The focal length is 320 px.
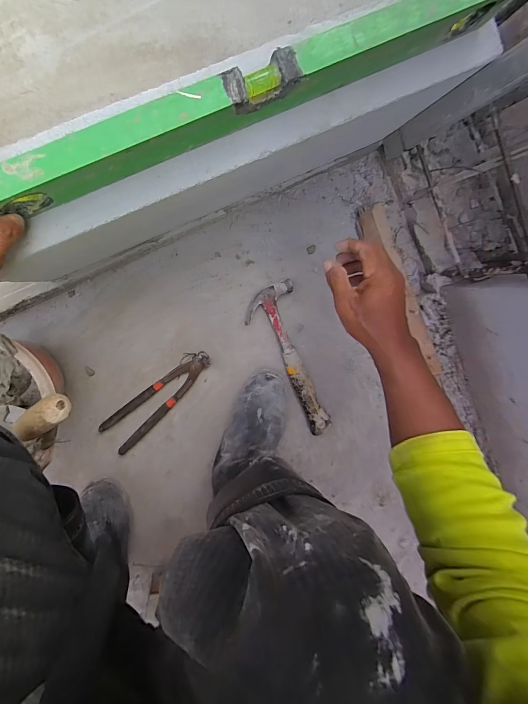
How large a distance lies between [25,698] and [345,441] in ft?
1.716

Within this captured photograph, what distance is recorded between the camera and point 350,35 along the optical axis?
9.07 inches

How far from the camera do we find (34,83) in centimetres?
38.3

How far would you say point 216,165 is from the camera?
0.280 meters

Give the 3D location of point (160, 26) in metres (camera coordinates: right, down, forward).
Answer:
(-0.170, -0.537, 0.413)

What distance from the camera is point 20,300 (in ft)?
1.414

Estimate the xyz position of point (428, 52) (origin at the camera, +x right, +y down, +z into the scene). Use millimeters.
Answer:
(164, -307, 299)

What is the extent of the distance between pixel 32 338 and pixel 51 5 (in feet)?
1.757

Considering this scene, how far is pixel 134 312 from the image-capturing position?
0.516 m

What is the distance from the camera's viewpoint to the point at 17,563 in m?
0.264

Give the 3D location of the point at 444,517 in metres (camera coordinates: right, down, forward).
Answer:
(0.152, 0.138, 0.340)

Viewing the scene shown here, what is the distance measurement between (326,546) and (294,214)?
49.3cm

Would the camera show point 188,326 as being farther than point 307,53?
Yes

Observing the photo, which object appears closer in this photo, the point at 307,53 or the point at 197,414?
the point at 307,53

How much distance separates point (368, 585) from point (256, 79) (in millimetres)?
343

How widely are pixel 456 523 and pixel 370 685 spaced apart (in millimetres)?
210

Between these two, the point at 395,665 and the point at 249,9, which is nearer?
the point at 395,665

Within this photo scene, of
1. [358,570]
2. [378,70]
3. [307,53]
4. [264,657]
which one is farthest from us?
[378,70]

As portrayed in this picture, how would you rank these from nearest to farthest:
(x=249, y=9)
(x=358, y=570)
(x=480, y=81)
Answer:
1. (x=358, y=570)
2. (x=480, y=81)
3. (x=249, y=9)

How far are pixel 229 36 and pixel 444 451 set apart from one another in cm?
66.6

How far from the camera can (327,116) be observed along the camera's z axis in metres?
0.293

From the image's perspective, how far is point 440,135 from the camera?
1.822 feet

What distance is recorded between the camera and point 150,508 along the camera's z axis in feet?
1.978
